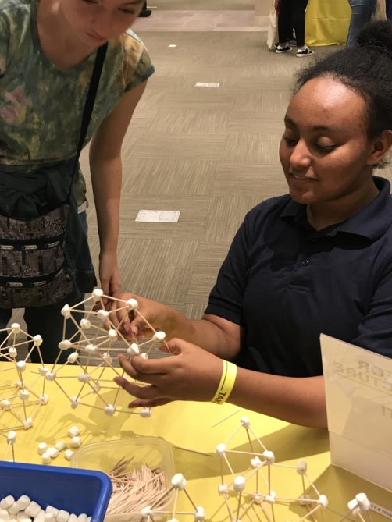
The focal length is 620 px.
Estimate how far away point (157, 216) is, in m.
3.447
